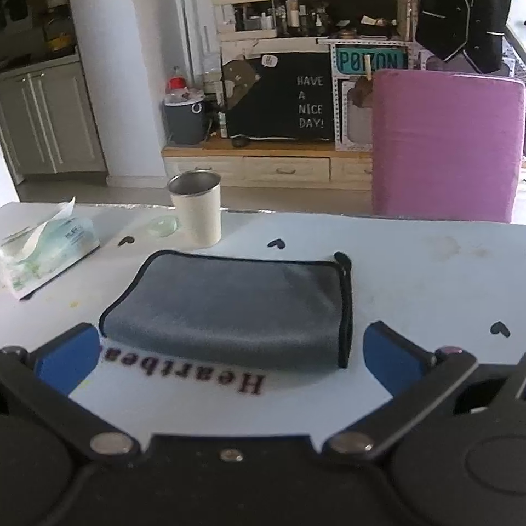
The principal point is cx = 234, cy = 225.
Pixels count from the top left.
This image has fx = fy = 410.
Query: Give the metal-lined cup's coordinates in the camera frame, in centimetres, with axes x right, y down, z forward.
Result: (-6.4, -5.2, 64.1)
